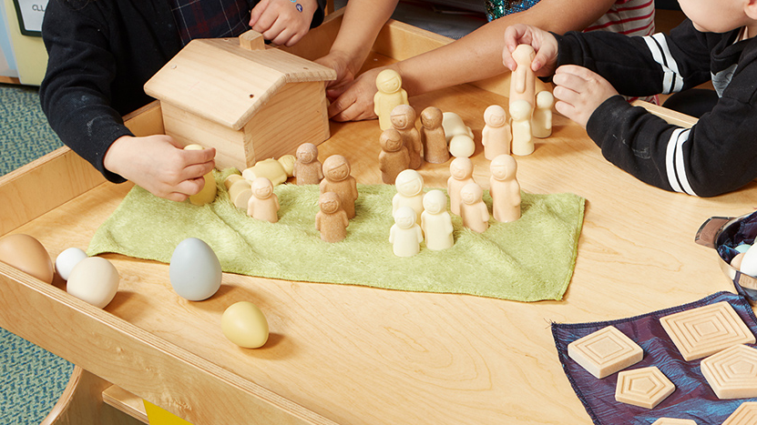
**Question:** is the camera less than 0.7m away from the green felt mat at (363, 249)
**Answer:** nope

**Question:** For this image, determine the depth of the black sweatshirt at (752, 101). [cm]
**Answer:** roughly 176.9cm

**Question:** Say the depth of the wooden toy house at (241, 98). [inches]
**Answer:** roughly 72.3in

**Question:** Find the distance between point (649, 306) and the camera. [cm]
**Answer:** roughly 166.3cm

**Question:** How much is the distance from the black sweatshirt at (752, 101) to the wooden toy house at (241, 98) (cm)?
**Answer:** roughly 51.0cm

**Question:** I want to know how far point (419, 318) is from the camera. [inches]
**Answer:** roughly 65.6in

